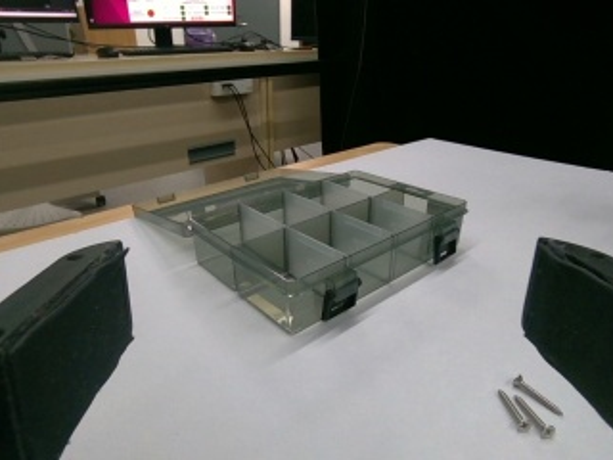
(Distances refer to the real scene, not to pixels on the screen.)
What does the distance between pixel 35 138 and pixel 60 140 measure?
6.7 cm

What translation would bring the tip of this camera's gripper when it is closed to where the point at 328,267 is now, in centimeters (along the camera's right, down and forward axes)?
(1.0, 1.5, 14.3)

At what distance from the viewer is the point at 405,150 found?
677 mm

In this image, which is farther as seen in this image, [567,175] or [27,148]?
[27,148]

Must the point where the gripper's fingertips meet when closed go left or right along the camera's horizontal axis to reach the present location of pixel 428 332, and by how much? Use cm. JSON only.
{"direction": "right", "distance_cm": 7.3}

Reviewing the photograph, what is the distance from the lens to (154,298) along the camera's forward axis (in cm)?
29.6

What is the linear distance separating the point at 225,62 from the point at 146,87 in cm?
28.4

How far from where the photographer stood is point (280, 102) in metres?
1.609

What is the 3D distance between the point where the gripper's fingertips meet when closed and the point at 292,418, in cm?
12.3

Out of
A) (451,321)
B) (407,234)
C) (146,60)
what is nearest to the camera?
(451,321)

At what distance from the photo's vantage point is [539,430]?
0.200 metres

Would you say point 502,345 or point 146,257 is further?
point 146,257

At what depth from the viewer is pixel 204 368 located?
9.12 inches

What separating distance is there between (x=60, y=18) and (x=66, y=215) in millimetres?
710

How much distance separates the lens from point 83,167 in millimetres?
1278

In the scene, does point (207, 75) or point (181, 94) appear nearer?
point (207, 75)

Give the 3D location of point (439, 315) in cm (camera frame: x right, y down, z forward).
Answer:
(8.8, 5.7, 28.1)

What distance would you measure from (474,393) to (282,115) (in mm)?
1522

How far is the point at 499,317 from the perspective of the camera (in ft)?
0.916

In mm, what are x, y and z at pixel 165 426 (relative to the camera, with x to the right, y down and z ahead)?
(-68, 95, 196)

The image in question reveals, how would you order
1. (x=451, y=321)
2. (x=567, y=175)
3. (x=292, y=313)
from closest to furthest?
(x=292, y=313)
(x=451, y=321)
(x=567, y=175)

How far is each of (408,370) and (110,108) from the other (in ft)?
4.365

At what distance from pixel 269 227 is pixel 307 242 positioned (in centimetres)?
4.4

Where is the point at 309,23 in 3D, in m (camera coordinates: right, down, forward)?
(0.011, -0.988, 1.992)

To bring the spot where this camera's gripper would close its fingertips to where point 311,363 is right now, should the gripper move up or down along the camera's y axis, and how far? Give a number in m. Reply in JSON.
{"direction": "down", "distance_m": 0.069}

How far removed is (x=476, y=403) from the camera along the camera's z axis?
0.214 meters

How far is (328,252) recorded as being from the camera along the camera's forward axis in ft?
0.921
